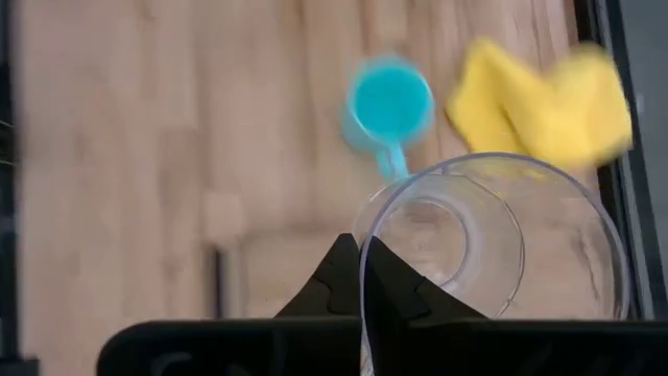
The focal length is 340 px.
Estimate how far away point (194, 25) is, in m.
0.420
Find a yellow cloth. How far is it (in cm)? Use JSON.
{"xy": [553, 116], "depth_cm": 41.8}
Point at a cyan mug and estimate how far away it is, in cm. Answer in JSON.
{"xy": [388, 116], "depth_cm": 36.6}
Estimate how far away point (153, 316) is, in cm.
37.9
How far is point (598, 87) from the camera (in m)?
0.429
